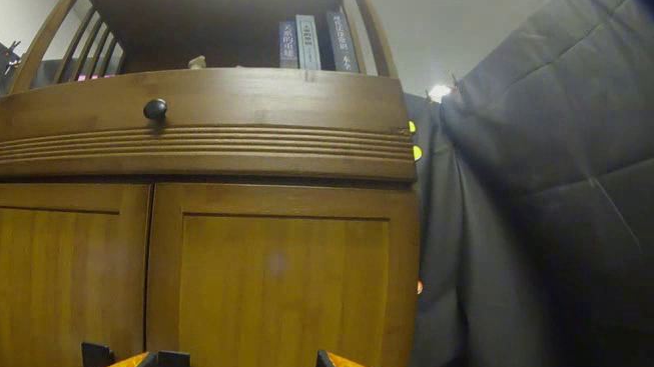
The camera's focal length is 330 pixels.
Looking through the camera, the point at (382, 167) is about 13.2 in away.
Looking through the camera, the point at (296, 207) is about 12.0 in away.
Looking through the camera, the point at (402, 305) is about 11.7 in away.
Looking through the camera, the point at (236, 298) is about 10.6 in away.
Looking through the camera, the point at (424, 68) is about 56.6 in away.
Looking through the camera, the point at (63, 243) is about 9.6 in away.
